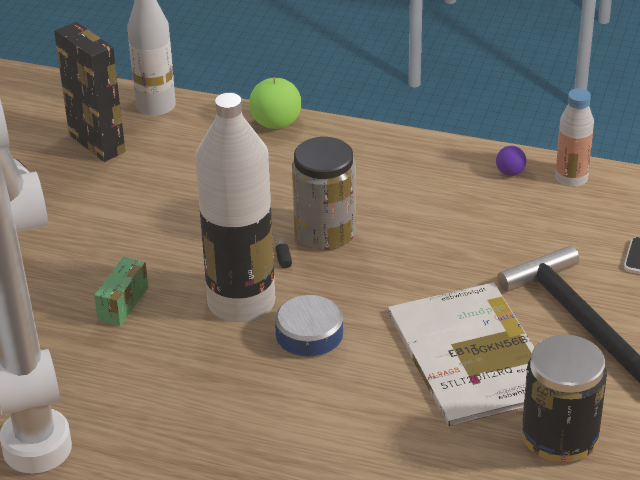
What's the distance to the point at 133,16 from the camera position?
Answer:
235 cm
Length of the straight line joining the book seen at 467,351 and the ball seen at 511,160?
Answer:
37 cm
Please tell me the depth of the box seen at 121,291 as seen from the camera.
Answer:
206 cm
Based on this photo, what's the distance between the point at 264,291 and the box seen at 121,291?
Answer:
18 cm
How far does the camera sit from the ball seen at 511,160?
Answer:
228 cm
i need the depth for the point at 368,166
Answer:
233 cm
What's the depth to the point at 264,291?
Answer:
207 cm
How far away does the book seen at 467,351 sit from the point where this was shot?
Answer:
201 cm
